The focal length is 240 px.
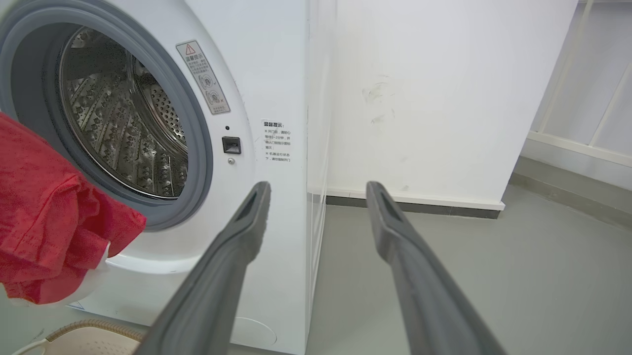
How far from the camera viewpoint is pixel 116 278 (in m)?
0.456

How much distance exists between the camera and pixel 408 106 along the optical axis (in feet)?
2.677

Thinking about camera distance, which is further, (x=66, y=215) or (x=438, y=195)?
(x=438, y=195)

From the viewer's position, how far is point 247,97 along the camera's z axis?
26.0 centimetres

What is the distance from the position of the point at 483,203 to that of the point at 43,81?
4.070 ft

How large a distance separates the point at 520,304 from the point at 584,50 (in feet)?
3.871

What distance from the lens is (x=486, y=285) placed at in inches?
26.56

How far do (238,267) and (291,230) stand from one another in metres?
0.267

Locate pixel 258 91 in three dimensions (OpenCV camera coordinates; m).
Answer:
(-0.059, -0.085, 0.256)

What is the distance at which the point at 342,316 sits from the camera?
599 mm

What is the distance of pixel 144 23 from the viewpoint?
0.258 metres

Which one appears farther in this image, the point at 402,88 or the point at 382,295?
the point at 402,88

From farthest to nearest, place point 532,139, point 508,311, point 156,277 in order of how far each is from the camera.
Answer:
point 532,139
point 508,311
point 156,277

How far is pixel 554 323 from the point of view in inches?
22.35

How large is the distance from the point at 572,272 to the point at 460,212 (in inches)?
14.32

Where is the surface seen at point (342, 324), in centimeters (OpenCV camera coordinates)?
(6.9, 36.6, 58.3)

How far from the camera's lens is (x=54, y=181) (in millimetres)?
217

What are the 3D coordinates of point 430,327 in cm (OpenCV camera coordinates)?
(2.9, 3.8, 5.9)

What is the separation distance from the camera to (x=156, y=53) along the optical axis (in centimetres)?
27.0

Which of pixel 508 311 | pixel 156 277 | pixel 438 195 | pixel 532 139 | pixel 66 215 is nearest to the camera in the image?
pixel 66 215

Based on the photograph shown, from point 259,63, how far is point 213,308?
234 mm

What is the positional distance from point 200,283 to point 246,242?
2.0 centimetres
